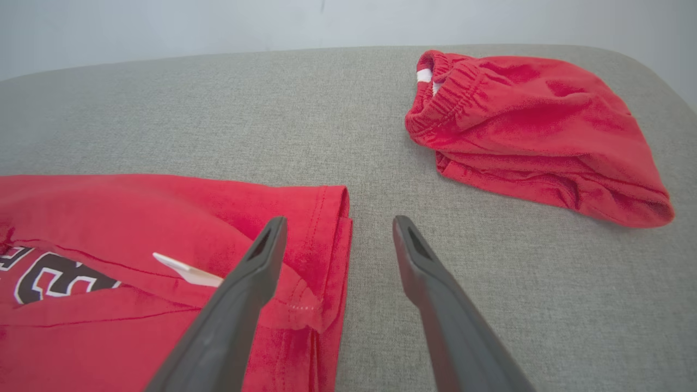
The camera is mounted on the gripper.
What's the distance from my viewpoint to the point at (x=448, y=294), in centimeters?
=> 7.1 centimetres.
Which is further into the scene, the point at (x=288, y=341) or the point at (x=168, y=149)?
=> The point at (x=168, y=149).
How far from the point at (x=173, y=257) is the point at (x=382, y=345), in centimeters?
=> 12.5 centimetres.
